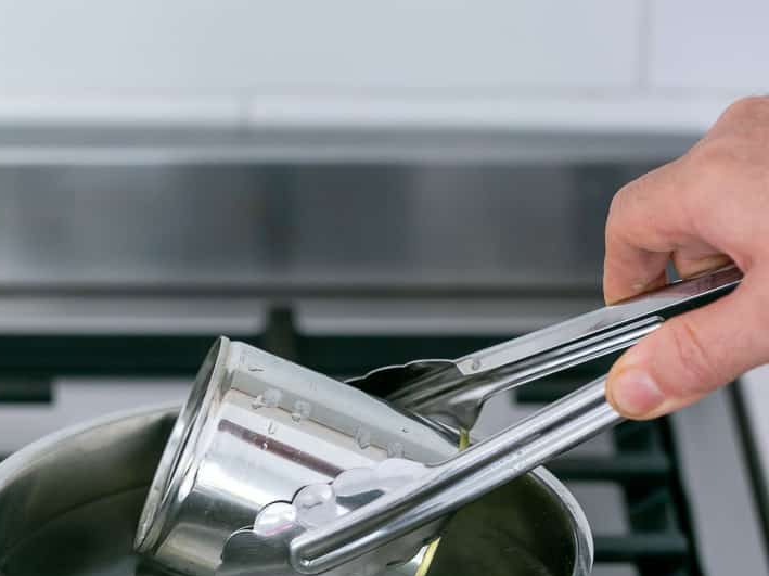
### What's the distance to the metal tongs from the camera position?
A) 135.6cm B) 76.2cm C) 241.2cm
B

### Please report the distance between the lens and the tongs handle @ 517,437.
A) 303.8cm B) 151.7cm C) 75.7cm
C

